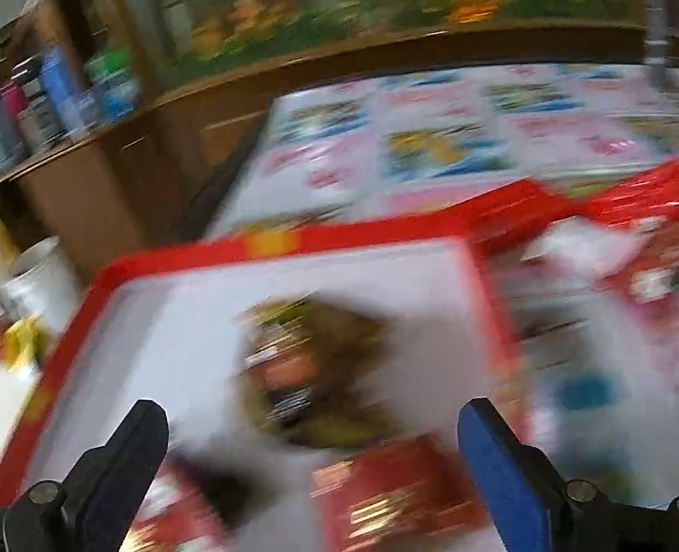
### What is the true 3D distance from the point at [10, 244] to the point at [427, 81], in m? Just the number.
1.914

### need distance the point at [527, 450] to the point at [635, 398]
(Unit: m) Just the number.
0.136

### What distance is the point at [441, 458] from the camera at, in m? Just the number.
0.148

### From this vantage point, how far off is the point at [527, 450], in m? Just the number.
0.082

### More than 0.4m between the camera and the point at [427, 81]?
yep

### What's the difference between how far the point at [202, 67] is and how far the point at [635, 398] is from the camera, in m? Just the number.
1.127

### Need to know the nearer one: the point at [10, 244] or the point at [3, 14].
point at [10, 244]

